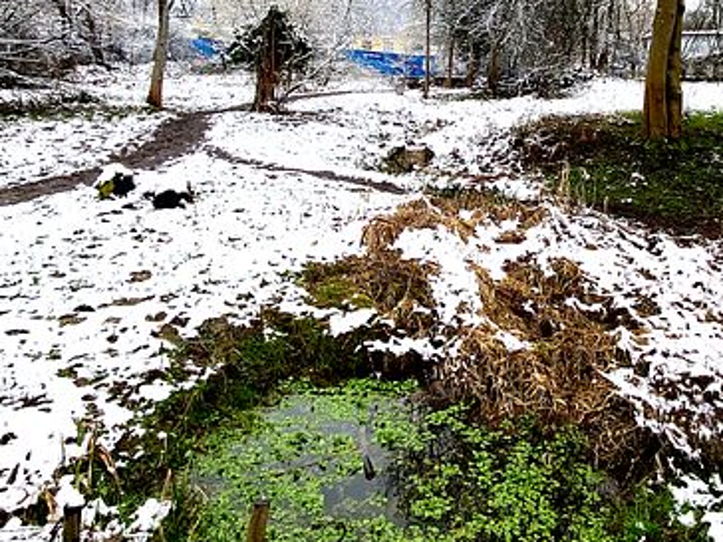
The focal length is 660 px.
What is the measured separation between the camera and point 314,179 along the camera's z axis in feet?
35.4

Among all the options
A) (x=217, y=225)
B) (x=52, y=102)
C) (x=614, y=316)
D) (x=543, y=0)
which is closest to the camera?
(x=614, y=316)

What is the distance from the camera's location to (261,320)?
5749 mm

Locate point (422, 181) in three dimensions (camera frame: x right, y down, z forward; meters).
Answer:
(1.02, -1.43, 10.64)

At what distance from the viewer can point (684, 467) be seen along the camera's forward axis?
396 cm

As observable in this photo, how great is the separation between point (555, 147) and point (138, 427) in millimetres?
8619

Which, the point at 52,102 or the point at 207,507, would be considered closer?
the point at 207,507

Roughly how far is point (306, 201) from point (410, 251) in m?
2.70

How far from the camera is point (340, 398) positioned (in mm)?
5024

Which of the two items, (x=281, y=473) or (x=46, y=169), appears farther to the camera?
(x=46, y=169)

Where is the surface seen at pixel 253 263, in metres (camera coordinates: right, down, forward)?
(-1.00, -0.08, 6.79)

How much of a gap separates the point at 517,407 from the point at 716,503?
1.46 metres

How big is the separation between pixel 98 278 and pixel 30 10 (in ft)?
40.5

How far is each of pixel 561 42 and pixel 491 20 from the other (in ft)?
29.3

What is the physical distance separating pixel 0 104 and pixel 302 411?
1444 cm

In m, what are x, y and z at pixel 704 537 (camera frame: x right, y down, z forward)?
(1.91, 1.50, 3.42)

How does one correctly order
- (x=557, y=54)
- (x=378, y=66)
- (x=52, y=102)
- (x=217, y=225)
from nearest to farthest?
(x=217, y=225) < (x=557, y=54) < (x=52, y=102) < (x=378, y=66)

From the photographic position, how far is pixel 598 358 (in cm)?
489

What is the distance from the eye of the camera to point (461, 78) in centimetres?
2966

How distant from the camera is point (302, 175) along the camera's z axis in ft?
36.6

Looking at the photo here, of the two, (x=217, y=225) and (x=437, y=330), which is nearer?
(x=437, y=330)

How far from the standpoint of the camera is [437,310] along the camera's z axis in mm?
5757

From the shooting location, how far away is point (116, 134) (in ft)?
46.6
